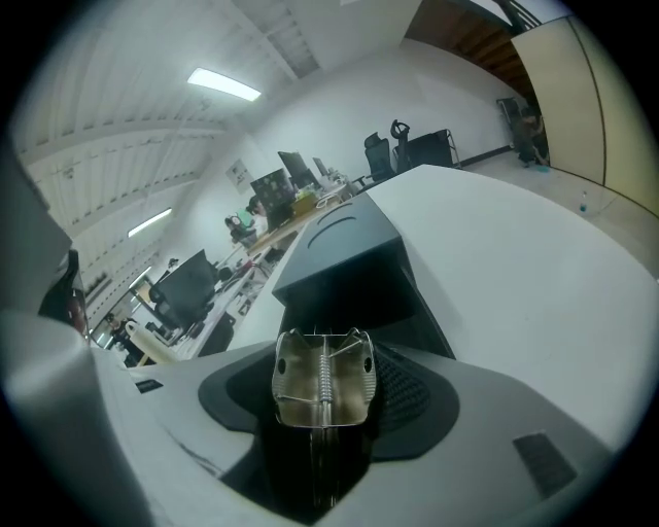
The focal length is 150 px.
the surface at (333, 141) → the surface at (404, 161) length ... 2.15 m.
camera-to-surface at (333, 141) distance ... 2.86 m.
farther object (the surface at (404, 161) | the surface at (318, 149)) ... The surface at (318, 149).
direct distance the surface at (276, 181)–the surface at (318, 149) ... 2.41 m.
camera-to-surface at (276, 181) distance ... 1.34 m.
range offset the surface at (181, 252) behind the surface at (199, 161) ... 1.66 m.
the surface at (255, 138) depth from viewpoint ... 2.84 m.
